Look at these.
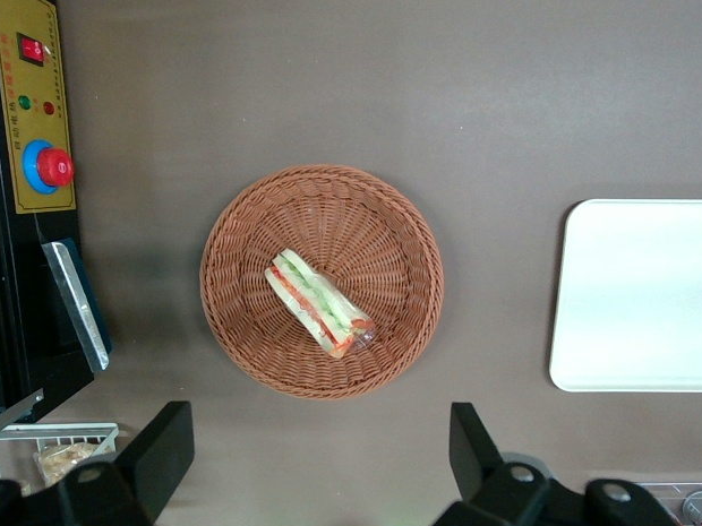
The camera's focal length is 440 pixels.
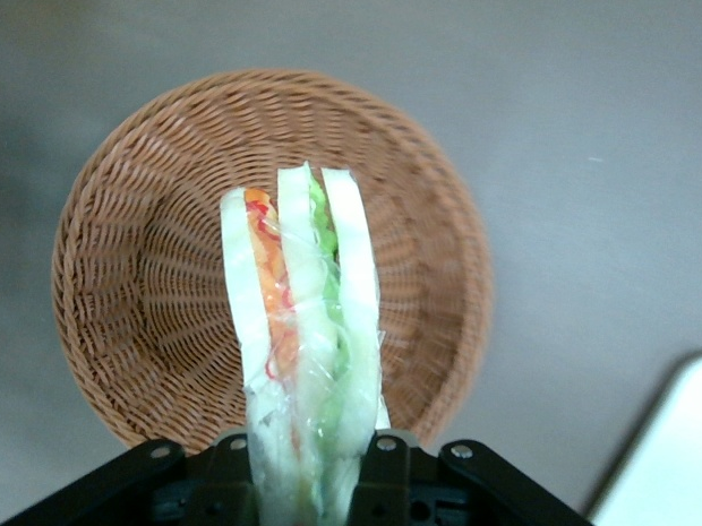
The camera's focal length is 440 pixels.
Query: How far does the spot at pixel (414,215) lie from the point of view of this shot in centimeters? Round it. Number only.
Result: 31
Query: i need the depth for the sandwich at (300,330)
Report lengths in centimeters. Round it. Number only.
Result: 12
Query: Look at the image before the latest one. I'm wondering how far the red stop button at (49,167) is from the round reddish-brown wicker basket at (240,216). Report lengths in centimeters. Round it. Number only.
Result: 21
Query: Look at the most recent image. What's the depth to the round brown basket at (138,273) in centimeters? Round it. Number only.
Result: 34
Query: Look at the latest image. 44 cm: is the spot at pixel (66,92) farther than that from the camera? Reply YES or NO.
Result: NO
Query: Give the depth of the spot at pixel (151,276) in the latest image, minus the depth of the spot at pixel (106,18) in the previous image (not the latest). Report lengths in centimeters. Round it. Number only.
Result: -19
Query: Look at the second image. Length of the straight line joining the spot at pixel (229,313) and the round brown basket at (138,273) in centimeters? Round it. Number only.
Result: 8
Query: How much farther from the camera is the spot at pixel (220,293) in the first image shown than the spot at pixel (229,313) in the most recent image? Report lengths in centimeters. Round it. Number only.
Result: 21
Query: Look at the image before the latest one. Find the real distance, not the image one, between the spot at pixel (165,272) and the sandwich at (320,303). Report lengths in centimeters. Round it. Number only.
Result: 23
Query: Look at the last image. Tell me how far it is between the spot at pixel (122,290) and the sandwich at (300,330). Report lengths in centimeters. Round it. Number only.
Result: 26
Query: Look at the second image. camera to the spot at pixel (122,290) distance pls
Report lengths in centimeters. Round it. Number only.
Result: 33
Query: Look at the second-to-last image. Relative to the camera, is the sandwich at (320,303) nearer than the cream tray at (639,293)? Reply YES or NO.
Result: YES
